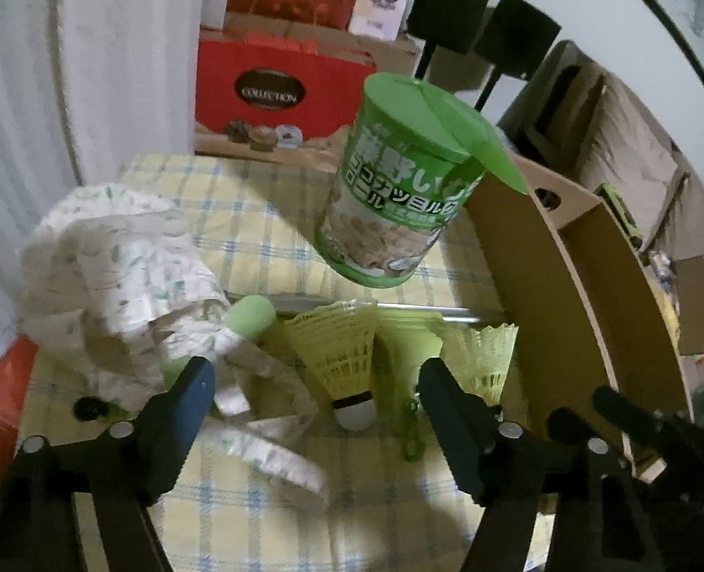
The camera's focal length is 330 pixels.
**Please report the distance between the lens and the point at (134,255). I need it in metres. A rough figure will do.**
0.16m

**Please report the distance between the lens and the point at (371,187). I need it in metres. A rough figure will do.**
0.21m

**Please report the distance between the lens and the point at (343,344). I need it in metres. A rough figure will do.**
0.21m

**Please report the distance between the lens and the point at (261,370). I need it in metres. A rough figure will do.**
0.19m

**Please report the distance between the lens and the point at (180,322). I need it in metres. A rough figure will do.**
0.16m

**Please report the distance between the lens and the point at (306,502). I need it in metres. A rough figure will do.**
0.17m

